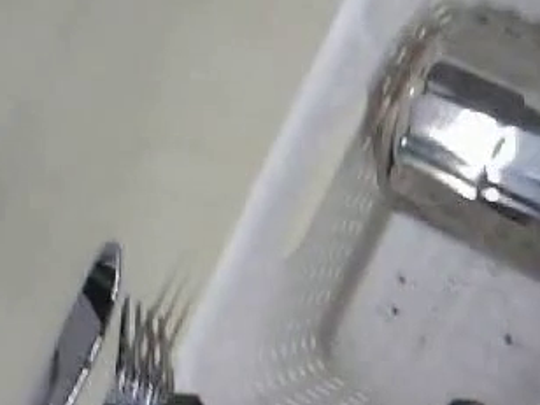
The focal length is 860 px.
[request] Tell which is farther away: point x=0, y=318 or point x=435, y=323. Reply in plain English.
[reply] Point x=0, y=318 is more distant.
[request] Determine whether point x=502, y=107 is located at a distance greater than 11 cm from the camera. Yes or no?
[reply] yes
[request] Which is nearest the camera out of point x=227, y=198 and point x=342, y=69? Reply in plain English.
[reply] Point x=342, y=69 is closer.
[request] Point x=491, y=99 is it farther from camera than point x=384, y=255? Yes or no?
[reply] no
[request] how far between point x=502, y=107 and point x=0, y=318
Reply in plain English.
[reply] Close to 22.7 cm.
